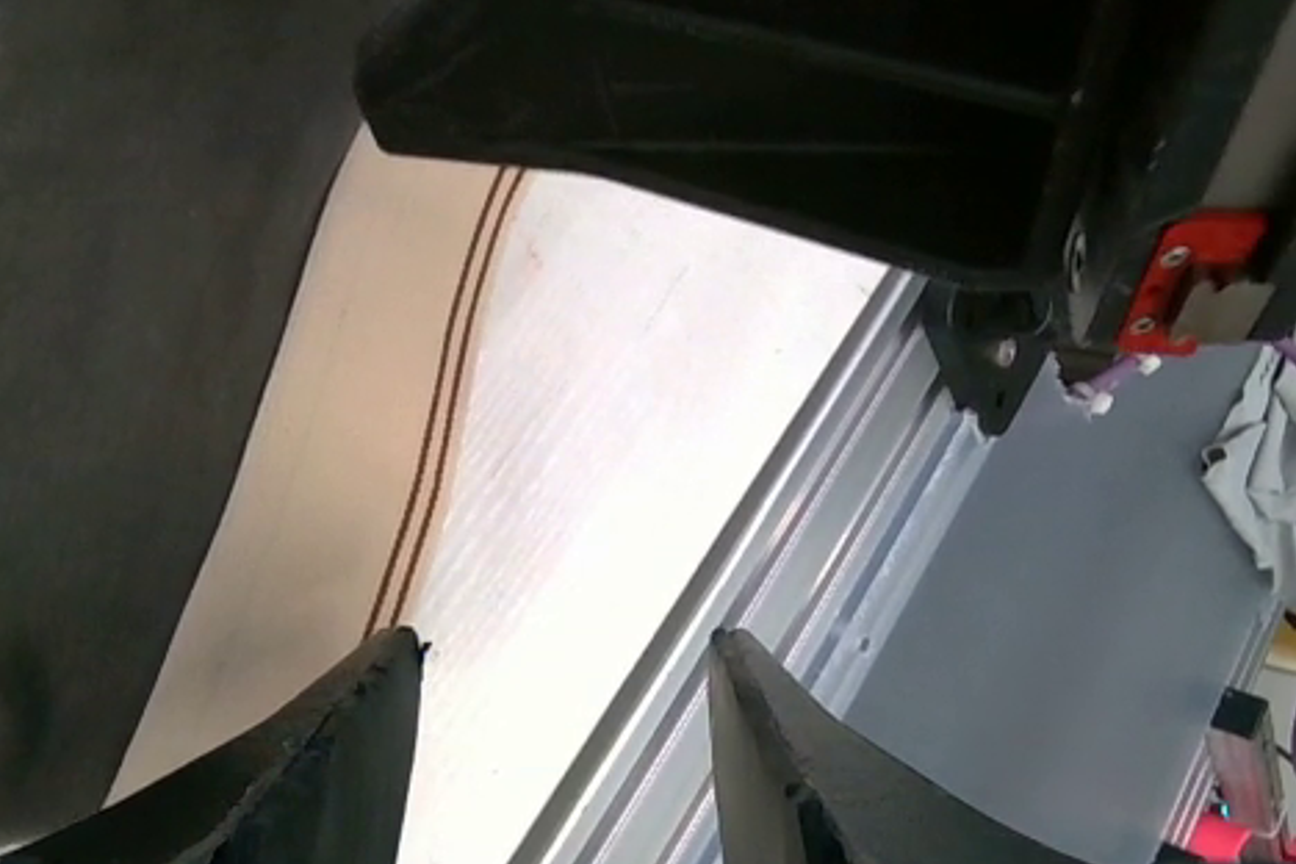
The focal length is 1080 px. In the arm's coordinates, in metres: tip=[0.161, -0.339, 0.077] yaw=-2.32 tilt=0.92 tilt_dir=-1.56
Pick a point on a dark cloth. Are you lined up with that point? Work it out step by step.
Dark cloth: at (40, 29)
Spot straight below the gripper: (311, 524)
Offset right in the image: about -0.041 m
Offset up in the image: about 0.081 m
Image right, in the arm's axes = (cos(yaw), sin(yaw)) = (cos(-2.32), sin(-2.32)) = (-0.681, -0.732)
Image up, in the arm's axes = (-sin(yaw), cos(yaw)) = (0.732, -0.681)
Move = offset right * image right + offset up * image up = -0.041 * (-0.681, -0.732) + 0.081 * (0.732, -0.681) = (0.087, -0.025) m
New position = tip + move = (0.161, -0.339) + (0.087, -0.025) = (0.248, -0.364) m
Distance to move = sqrt(0.087^2 + (-0.025)^2) = 0.091 m
Lined up (within 0.02 m)? 0.091 >= 0.02, so no
